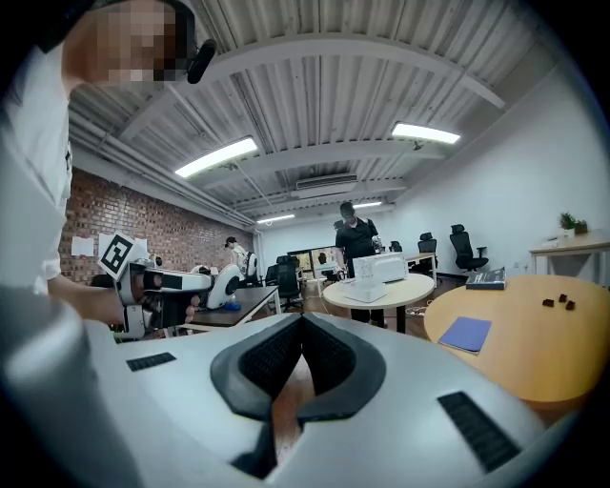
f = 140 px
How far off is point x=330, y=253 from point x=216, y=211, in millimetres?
3866 millimetres.

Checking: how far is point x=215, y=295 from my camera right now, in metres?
1.049 metres.

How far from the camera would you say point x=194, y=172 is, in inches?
61.6 inches.

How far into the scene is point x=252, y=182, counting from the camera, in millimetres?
2621 millimetres.

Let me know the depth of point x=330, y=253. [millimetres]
5132 millimetres.

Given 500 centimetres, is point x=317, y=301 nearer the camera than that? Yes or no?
Yes.

